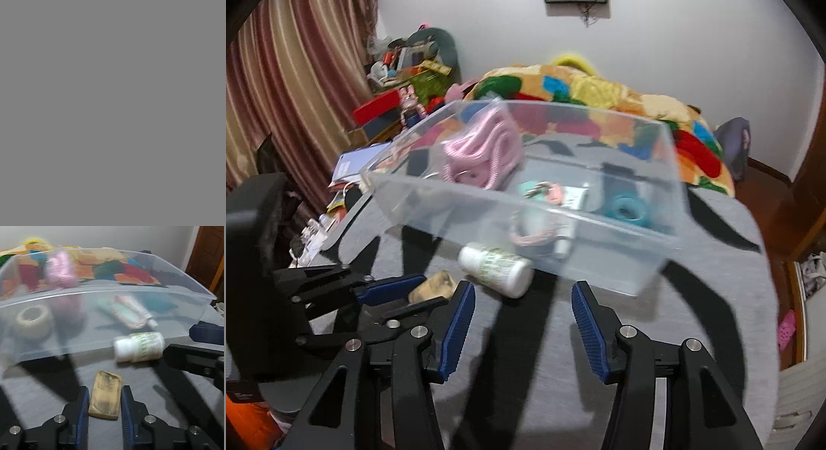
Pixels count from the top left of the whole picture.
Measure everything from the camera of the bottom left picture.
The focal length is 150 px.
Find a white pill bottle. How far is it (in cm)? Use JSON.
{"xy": [139, 346], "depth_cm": 13.5}
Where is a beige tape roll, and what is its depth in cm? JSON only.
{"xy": [33, 321], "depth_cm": 10.6}
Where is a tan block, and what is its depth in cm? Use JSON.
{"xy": [105, 398], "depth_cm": 11.9}
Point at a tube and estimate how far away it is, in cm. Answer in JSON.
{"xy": [140, 309], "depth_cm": 13.2}
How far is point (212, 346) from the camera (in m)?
0.187
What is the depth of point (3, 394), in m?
0.114
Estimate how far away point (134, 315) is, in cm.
13.7
